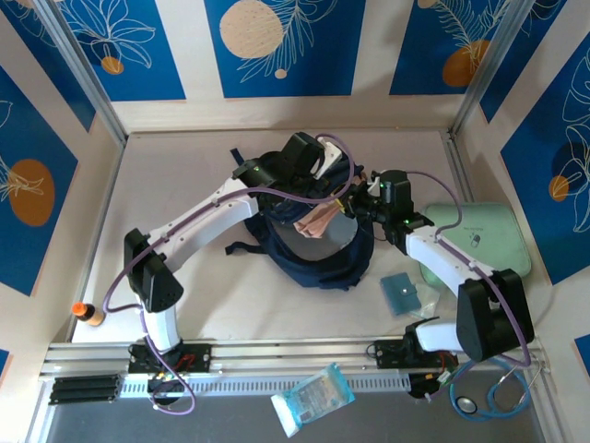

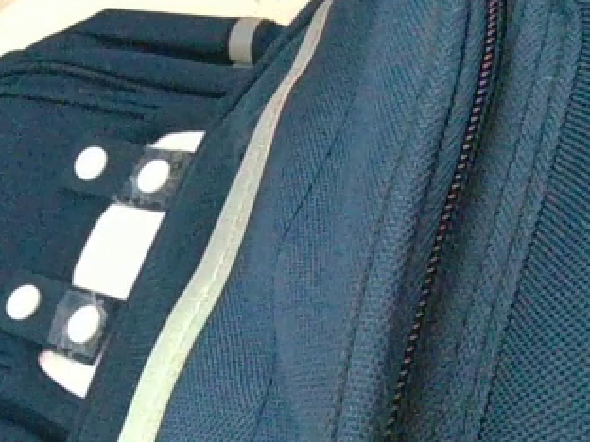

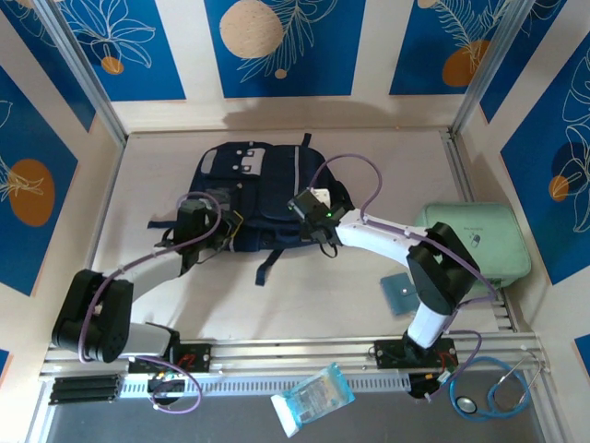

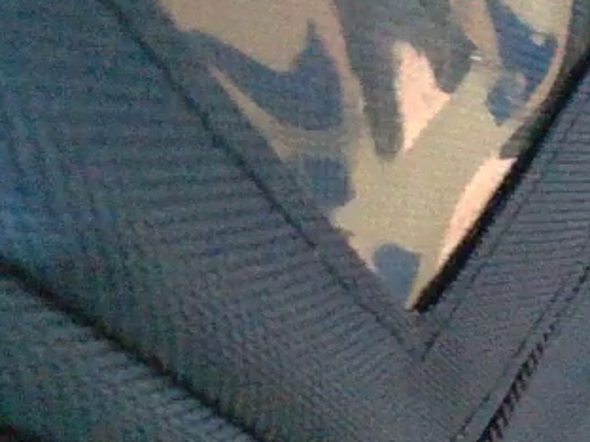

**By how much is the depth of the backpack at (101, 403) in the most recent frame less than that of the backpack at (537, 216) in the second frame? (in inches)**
1.7

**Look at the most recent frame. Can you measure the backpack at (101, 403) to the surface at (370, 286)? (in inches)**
1.4

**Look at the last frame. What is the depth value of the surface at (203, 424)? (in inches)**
2.5

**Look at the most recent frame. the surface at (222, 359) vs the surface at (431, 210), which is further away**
surface at (431, 210)

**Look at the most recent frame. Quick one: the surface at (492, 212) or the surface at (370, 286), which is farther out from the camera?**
surface at (492, 212)

